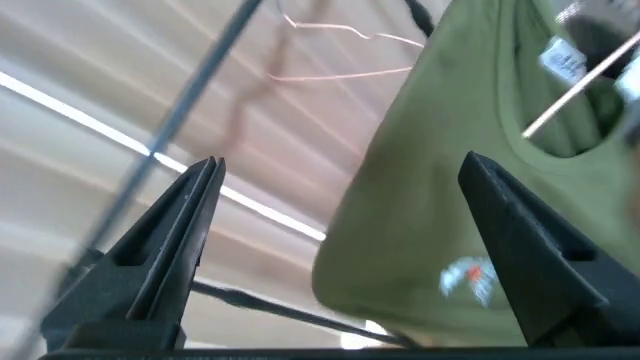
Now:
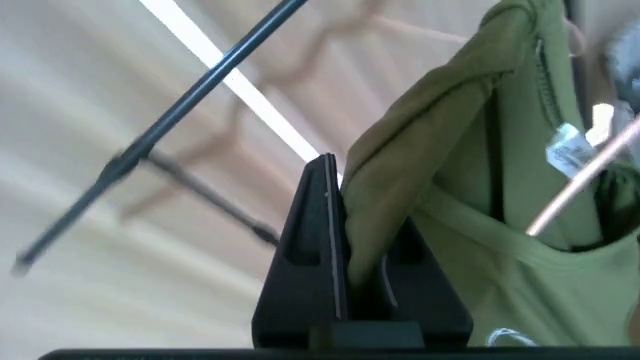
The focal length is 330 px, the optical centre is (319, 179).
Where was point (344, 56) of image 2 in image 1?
[264, 115]
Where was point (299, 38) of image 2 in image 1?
[219, 111]
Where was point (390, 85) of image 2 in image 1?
[315, 127]
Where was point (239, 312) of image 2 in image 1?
out of view
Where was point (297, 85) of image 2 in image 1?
[230, 151]
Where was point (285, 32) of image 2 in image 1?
[205, 109]
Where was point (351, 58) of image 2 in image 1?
[271, 115]
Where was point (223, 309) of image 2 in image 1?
out of view
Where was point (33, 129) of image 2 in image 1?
out of view
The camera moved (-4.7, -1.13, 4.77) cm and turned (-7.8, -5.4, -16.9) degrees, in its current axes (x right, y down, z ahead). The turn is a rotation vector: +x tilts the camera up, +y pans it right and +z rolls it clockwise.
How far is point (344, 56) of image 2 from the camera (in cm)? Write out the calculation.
Match in image 1: (264, 115)
Lens distortion: small
With the camera's turn undone = (264, 115) rotated by (7.8, 5.4, 16.9) degrees = (322, 59)
Disparity in x = 322 - 344 = -22 px
Pixels from centre = 322 - 319 = 3 px
Depth = (focal length * move right - pixels from centre * move ahead) / disparity = (330 * (-4.7) - 3 * 4.77) / (-22) = (-1551 - 14.31) / (-22) = -1565.31 / (-22) = 71.2 cm
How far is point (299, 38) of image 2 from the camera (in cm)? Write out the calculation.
Match in image 1: (219, 111)
Lens distortion: small
With the camera's turn undone = (219, 111) rotated by (7.8, 5.4, 16.9) degrees = (279, 42)
Disparity in x = 279 - 299 = -20 px
Pixels from centre = 279 - 319 = -40 px
Depth = (focal length * move right - pixels from centre * move ahead) / disparity = (330 * (-4.7) - (-40) * 4.77) / (-20) = (-1551 - (-190.8)) / (-20) = -1360.2 / (-20) = 68.0 cm
